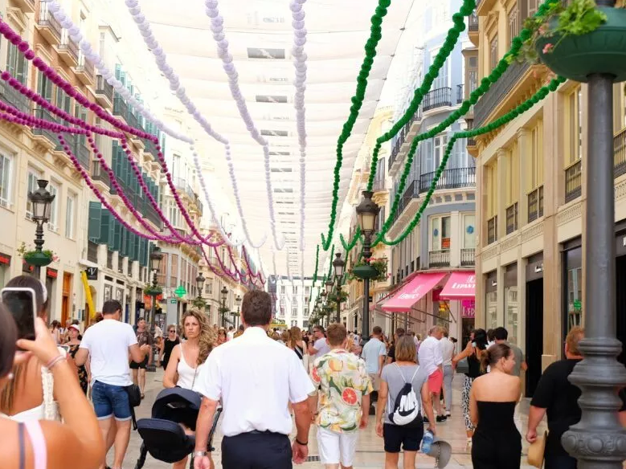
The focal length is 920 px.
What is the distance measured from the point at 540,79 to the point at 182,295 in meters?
36.9

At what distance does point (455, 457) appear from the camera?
1266 centimetres

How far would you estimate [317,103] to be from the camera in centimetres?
2028

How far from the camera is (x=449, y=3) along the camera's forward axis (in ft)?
148

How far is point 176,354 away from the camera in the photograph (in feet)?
28.8

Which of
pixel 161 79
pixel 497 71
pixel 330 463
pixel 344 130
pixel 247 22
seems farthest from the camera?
pixel 161 79

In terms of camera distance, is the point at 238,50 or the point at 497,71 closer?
the point at 497,71

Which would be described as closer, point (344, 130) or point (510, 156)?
point (344, 130)

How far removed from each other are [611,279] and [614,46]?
3.93 ft

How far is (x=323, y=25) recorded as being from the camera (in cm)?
1537

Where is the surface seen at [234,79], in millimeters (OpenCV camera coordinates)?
(-1304, -2559, 15146)

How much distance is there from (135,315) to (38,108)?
2596 centimetres

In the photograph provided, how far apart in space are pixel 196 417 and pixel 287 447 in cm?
178

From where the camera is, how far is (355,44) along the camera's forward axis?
53.3ft

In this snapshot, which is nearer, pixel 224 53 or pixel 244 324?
pixel 244 324

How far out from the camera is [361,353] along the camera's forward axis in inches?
721

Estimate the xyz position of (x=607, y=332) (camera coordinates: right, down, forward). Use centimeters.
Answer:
(149, 49, 465)

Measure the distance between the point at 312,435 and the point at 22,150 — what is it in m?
18.6

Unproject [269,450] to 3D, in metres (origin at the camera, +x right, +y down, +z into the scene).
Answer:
(-0.27, 1.34, 5.64)

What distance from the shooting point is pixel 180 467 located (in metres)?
7.97

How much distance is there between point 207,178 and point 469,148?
75.1ft

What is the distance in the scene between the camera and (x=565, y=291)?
67.0 ft

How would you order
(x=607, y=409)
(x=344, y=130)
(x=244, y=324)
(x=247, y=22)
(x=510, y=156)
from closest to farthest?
(x=607, y=409) < (x=244, y=324) < (x=247, y=22) < (x=344, y=130) < (x=510, y=156)
